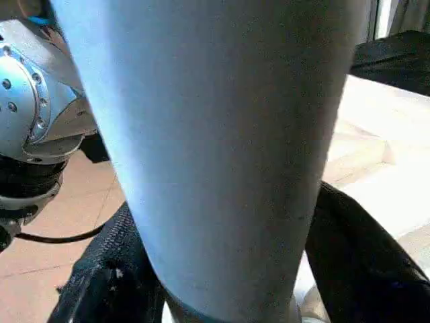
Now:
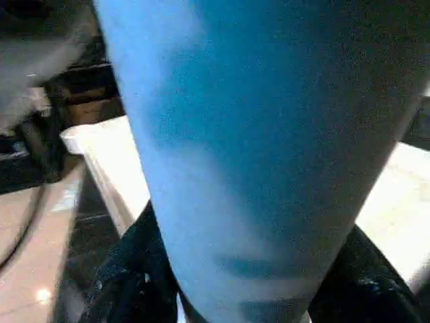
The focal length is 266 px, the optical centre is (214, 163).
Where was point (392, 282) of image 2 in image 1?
on the gripper
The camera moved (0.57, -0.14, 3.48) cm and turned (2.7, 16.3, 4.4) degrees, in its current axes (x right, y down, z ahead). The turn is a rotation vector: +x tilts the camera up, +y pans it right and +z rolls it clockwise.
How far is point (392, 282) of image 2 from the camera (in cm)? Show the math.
In image 1: it moves with the camera, so can't triangulate
Depth ≈ 5.9 cm
